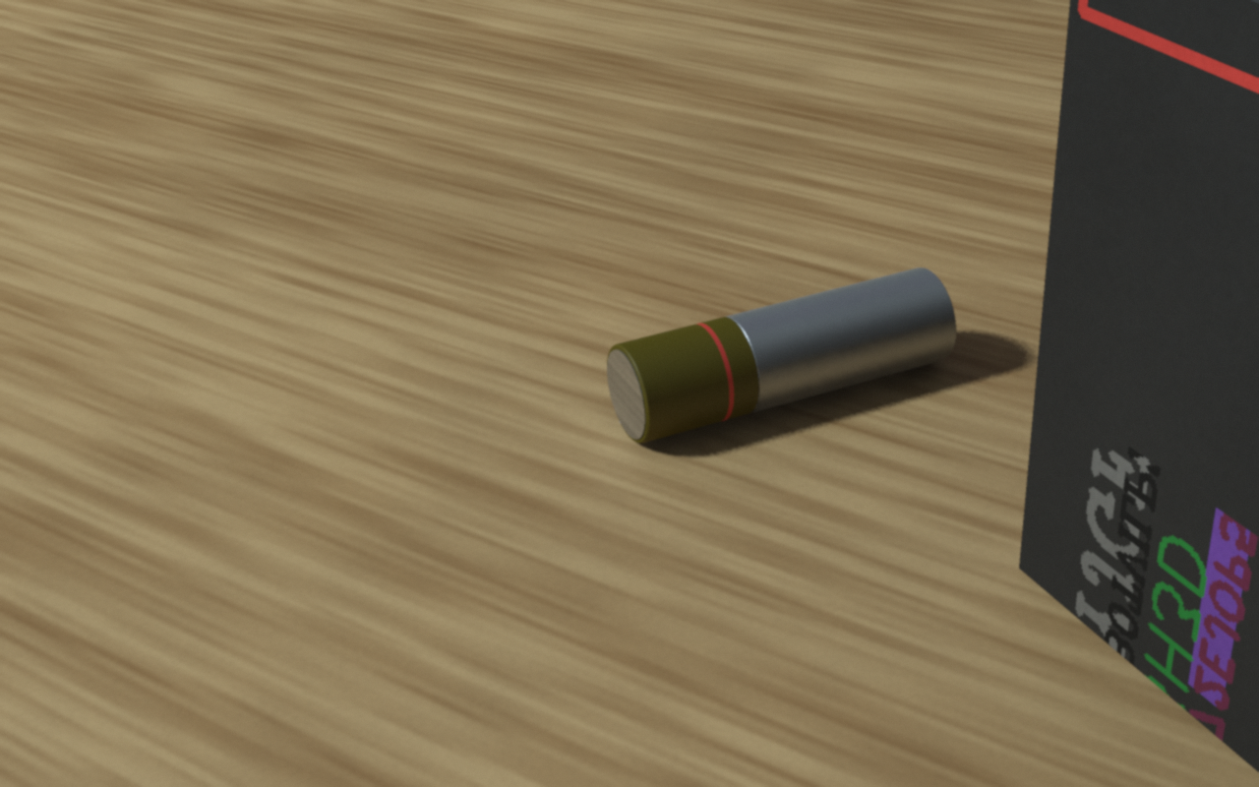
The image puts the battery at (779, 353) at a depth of 242 millimetres.
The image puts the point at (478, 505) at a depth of 233 millimetres.
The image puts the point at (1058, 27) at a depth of 387 millimetres.
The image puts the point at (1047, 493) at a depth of 204 millimetres.
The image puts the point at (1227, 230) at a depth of 165 millimetres.
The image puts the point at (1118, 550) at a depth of 194 millimetres.
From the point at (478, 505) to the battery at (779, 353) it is 47 millimetres.
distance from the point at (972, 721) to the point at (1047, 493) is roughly 30 millimetres
